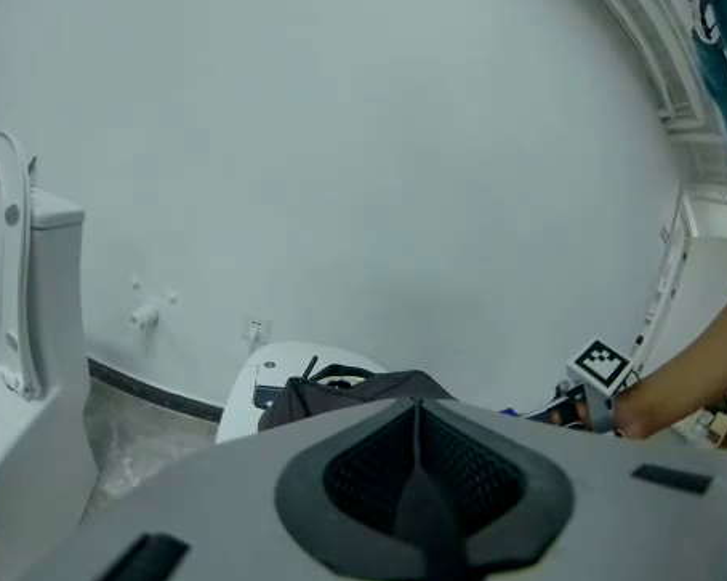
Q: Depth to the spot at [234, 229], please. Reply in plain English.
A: Looks like 640 mm.
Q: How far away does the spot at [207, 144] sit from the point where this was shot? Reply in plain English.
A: The spot at [207, 144] sits about 560 mm away.
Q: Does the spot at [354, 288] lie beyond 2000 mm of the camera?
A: no
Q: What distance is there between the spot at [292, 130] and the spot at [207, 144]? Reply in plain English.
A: About 235 mm.
